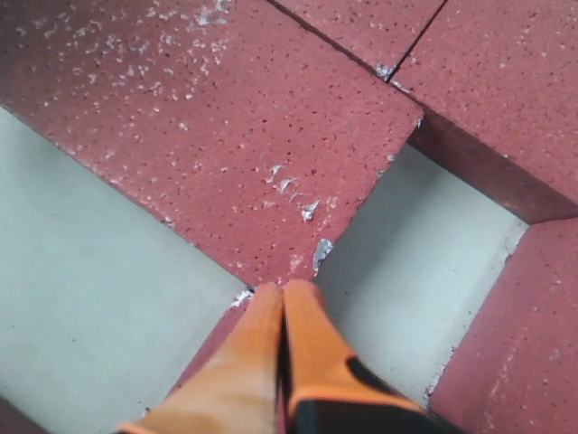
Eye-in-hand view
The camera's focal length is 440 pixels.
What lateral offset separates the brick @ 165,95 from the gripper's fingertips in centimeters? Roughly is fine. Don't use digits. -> Left six centimetres
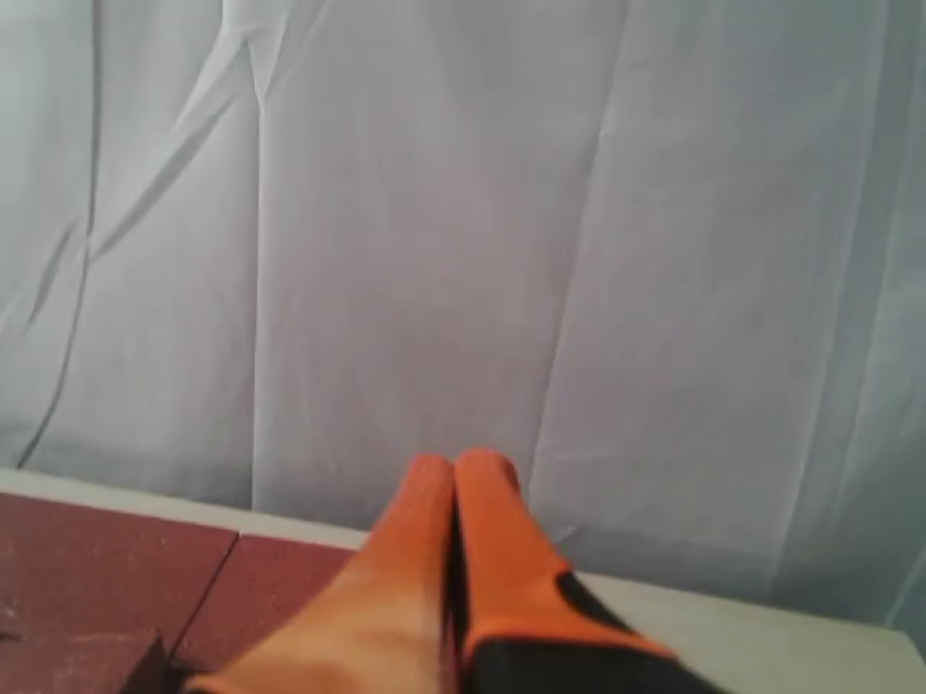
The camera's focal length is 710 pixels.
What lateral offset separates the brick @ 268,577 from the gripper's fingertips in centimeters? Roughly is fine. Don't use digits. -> Left thirteen centimetres
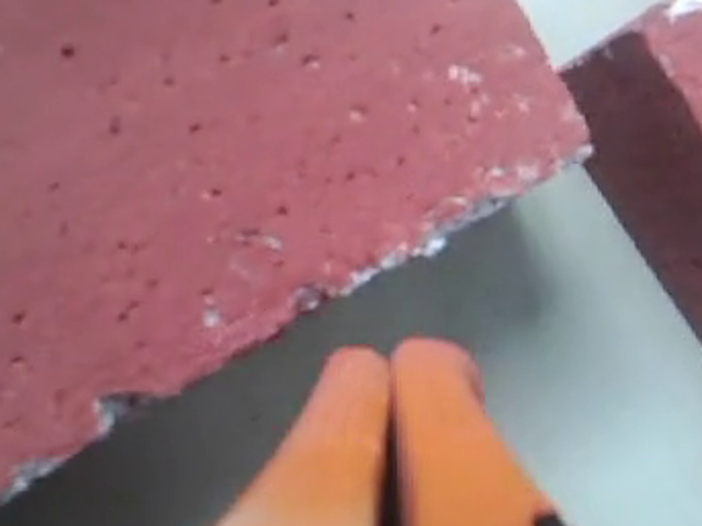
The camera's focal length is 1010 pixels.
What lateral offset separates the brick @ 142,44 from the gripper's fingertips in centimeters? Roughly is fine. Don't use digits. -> Left three centimetres
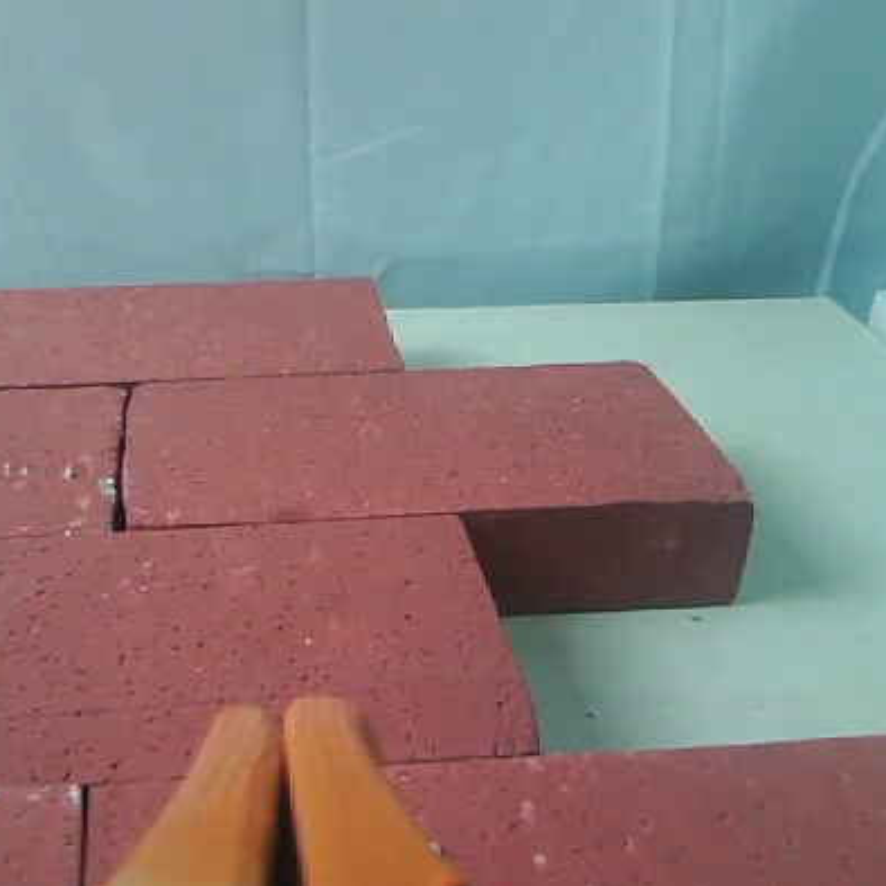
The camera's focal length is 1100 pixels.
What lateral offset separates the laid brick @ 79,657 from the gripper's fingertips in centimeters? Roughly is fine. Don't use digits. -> Left six centimetres
